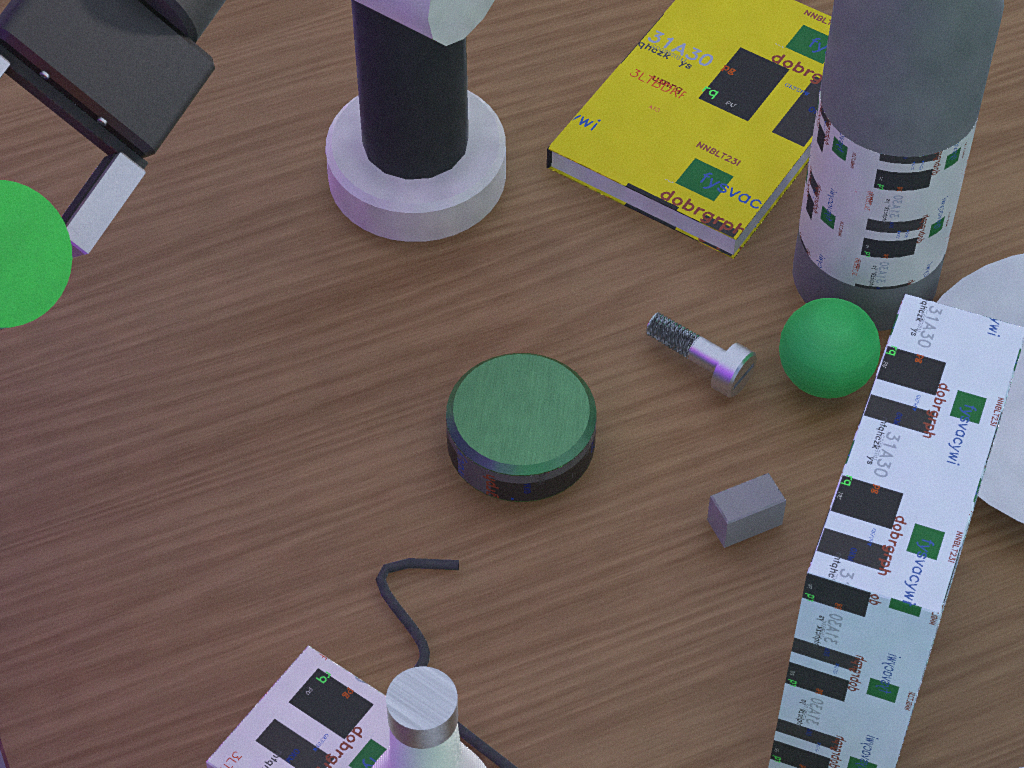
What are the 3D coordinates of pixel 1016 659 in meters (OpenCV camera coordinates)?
(0.272, 0.148, 1.233)

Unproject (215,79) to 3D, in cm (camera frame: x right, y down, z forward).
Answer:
(-19.3, -19.8, 148.7)

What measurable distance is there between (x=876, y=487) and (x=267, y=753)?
347 millimetres

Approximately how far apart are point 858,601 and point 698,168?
45.7cm

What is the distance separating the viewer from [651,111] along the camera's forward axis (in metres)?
1.445

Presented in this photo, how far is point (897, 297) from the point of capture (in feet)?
4.401

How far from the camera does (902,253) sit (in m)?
1.308

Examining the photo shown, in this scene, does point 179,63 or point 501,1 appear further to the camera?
point 501,1

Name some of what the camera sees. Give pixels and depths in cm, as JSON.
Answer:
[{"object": "ball", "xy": [829, 348], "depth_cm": 129.3}, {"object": "bolt", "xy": [706, 354], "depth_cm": 132.8}]

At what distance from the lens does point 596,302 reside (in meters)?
1.378

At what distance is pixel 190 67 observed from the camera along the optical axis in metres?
1.090

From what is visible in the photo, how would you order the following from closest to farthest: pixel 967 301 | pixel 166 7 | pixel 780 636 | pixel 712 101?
1. pixel 166 7
2. pixel 780 636
3. pixel 967 301
4. pixel 712 101

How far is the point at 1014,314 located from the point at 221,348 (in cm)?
47.1

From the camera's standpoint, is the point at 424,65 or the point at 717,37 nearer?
the point at 424,65

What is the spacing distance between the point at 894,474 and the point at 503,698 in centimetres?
27.6

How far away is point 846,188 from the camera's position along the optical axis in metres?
1.276

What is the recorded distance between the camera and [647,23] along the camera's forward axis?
1.517 m

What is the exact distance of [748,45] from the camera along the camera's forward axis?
147.9 centimetres
